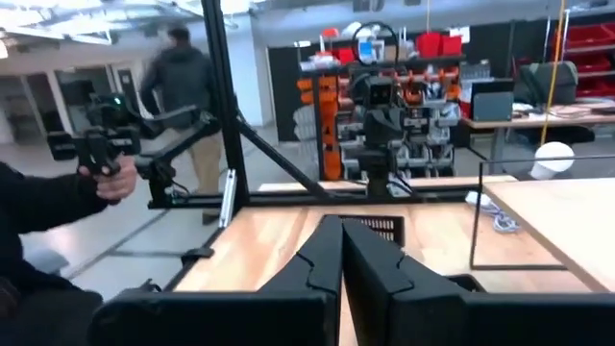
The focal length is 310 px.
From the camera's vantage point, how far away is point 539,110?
7.169 feet

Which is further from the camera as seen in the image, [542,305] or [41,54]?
[41,54]

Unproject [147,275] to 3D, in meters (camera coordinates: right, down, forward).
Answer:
(-1.075, 0.668, 2.048)

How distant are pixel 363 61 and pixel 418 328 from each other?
238.7 centimetres

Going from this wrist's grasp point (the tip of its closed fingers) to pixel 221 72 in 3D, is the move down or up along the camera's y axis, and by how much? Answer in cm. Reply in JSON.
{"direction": "up", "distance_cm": 26.0}

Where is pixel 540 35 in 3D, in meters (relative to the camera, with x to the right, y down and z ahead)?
(2.621, -1.583, 3.492)

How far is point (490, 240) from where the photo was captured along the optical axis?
1.876 ft

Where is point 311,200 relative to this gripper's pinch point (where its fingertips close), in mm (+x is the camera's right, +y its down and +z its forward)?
(-5, 48, 694)

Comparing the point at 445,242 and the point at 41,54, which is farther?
the point at 41,54

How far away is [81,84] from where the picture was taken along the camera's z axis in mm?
4439

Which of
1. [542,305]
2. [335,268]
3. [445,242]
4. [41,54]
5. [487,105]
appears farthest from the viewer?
[41,54]

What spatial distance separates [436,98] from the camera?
2.171 meters

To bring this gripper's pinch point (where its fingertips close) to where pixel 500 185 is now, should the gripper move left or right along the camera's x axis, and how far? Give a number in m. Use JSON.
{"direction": "right", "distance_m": 0.259}

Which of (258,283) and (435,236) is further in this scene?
(435,236)

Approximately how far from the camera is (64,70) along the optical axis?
4371mm

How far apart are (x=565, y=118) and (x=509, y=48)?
2.056 meters

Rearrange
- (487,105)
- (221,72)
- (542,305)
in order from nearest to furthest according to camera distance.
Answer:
1. (542,305)
2. (221,72)
3. (487,105)

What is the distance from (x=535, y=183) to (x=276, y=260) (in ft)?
1.411

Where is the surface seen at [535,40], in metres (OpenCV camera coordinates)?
(2.578, -1.524, 3.506)

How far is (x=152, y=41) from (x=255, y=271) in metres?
4.863

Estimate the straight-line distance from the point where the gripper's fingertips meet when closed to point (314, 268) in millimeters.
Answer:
43

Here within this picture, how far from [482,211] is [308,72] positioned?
222.2 cm

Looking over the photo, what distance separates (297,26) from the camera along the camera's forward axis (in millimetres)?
4159

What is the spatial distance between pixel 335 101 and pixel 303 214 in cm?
206.7

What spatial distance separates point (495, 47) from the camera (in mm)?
3602

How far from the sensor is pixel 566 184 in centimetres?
42.1

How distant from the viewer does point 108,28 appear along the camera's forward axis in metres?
4.293
